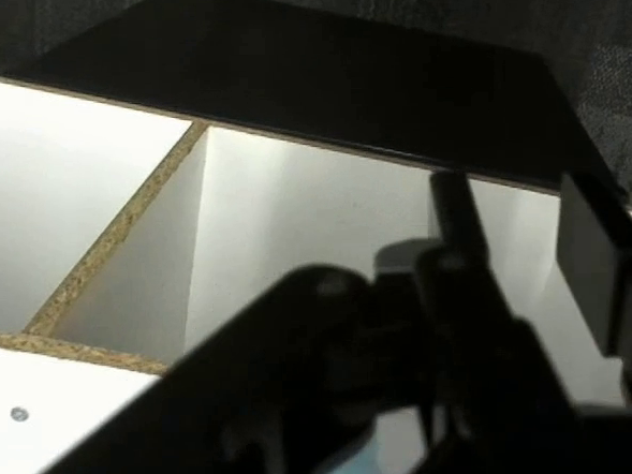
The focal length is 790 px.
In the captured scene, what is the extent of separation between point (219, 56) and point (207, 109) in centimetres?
16.4

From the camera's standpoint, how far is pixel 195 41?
2.638ft

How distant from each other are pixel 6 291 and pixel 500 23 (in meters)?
0.682

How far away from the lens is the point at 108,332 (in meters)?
0.440

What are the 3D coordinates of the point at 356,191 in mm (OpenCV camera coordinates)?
(32, -35, 607)

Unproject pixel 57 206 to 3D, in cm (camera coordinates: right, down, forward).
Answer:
(-20.0, -2.5, 64.4)

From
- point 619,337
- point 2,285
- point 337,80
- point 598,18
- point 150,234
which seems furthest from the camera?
point 598,18

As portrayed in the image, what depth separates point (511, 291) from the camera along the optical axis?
2.068 ft

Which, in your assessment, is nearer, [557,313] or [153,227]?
[153,227]

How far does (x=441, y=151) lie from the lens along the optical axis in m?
0.639

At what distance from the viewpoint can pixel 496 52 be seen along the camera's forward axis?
102.0cm

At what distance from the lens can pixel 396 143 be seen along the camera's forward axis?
0.630 meters

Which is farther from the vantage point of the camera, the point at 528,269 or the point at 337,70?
the point at 337,70

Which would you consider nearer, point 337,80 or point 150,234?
point 150,234

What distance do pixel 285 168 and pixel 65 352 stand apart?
295 millimetres

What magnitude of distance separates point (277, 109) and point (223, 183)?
0.083 meters

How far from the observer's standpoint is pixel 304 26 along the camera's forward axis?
0.943m

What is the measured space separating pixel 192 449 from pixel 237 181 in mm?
532

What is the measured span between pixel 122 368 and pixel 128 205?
0.490ft

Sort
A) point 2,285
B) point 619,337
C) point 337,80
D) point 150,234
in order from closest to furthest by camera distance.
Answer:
point 619,337
point 150,234
point 2,285
point 337,80

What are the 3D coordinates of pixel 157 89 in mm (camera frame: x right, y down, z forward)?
(-126, -119, 648)

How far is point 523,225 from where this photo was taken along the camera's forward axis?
1.979 ft

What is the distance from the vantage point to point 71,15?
3.591 feet
